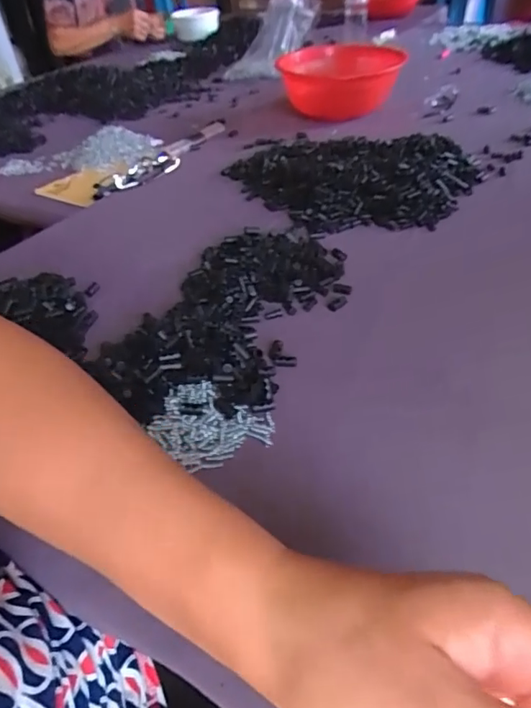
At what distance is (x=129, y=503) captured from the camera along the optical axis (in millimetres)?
202

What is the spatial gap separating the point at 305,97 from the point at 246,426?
79.1 cm

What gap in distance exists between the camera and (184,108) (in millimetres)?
1153

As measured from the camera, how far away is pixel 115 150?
0.89 m

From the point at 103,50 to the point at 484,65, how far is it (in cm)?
123.4

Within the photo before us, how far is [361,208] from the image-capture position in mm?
633

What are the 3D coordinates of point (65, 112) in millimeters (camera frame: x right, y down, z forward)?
(-454, -549, 1130)

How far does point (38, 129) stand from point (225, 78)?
0.48m

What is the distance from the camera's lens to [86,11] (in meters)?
1.69

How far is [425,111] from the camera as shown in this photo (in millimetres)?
919

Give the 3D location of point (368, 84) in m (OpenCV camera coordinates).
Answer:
(0.188, -0.491, 0.905)

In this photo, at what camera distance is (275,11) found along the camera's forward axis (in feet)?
4.09

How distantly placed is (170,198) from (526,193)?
0.50m

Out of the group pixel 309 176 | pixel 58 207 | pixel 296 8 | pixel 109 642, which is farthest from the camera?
pixel 296 8

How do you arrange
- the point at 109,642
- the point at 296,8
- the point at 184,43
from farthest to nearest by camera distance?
the point at 184,43, the point at 296,8, the point at 109,642

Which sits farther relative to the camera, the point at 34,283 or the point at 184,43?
the point at 184,43

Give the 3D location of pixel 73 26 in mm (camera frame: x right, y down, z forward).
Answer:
(-639, -1090, 1655)

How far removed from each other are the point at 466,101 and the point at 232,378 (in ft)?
2.83

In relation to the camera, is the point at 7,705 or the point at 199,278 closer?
the point at 7,705

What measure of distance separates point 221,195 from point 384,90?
0.45 m

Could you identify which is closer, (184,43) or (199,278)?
(199,278)

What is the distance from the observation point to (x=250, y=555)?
0.583 ft

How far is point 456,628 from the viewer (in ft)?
0.51
